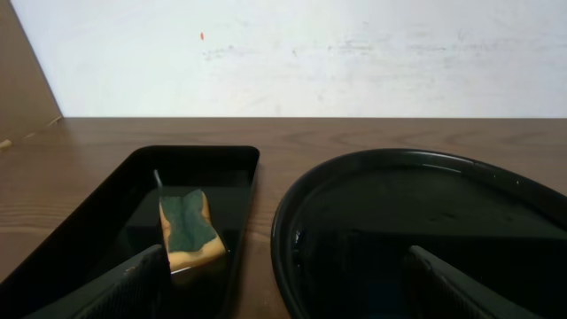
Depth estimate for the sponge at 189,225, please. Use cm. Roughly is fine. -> 30 centimetres.
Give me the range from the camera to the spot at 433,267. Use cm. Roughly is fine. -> 8 centimetres.
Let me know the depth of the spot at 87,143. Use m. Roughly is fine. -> 0.53 metres.
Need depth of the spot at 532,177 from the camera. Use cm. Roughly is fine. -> 41 centimetres.
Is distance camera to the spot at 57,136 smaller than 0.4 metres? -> No.
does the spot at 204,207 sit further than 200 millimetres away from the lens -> Yes.
